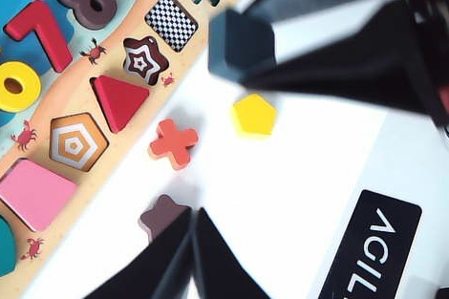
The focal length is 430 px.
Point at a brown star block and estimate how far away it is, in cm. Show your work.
Location: (160, 214)
Edge pixels: (144, 229), (175, 201)
Size in the image = sqrt((175 - 144)^2 + (229 - 201)^2) = 42 px
Actual size: about 2.9 cm
Depth = focal length * actual size / size in the image = 430 * 2.9 / 42 = 29.7 cm
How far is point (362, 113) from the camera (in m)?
0.413
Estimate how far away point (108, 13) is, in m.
0.314
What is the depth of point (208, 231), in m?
0.101
